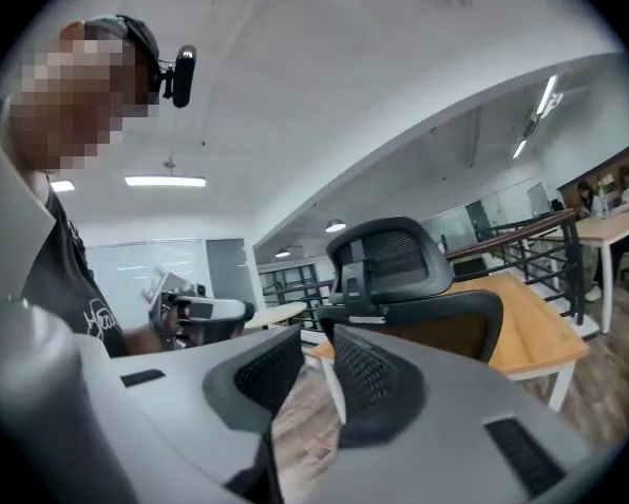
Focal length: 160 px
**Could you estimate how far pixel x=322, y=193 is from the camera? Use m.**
About 2.128m

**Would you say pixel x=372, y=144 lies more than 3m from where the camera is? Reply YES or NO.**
NO

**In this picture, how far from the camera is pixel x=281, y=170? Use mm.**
About 2826mm

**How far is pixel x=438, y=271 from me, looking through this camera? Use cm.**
About 27.0cm

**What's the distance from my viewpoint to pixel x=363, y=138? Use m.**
About 1.501m

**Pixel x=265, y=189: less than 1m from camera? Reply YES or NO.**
NO

